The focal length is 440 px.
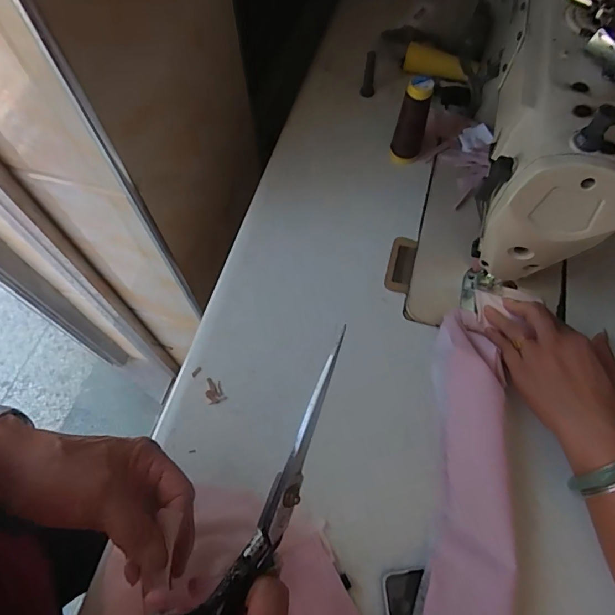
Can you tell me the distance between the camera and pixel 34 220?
617mm

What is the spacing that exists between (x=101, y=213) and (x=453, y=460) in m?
0.515

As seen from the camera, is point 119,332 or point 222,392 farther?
point 119,332

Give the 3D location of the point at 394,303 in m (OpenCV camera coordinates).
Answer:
(0.101, -0.004, 0.511)

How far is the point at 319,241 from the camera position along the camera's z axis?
0.556 meters

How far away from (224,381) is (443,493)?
246mm

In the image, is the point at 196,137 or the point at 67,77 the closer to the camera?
the point at 67,77

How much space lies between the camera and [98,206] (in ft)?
1.822

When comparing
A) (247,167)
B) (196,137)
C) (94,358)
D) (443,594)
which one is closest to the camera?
(443,594)

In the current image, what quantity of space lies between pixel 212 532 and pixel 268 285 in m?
0.271

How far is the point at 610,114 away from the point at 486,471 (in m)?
0.308

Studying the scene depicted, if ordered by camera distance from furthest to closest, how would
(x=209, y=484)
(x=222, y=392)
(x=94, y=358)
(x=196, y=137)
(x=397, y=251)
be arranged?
(x=94, y=358) > (x=196, y=137) > (x=397, y=251) > (x=222, y=392) > (x=209, y=484)

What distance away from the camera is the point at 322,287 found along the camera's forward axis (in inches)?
20.88

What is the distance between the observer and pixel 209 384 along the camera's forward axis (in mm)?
468

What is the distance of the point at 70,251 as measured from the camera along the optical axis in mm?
684

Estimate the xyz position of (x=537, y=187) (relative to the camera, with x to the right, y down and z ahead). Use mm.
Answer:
(177, -92, 335)

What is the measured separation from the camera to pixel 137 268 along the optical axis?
693 mm

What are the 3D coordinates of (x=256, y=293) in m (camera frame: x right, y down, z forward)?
(-0.062, -0.017, 0.525)

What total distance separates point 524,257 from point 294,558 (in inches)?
13.60

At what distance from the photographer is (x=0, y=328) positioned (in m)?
1.315

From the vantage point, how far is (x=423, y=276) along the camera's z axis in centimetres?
52.7

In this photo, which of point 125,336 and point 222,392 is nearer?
point 222,392

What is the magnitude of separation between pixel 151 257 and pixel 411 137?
0.405 m
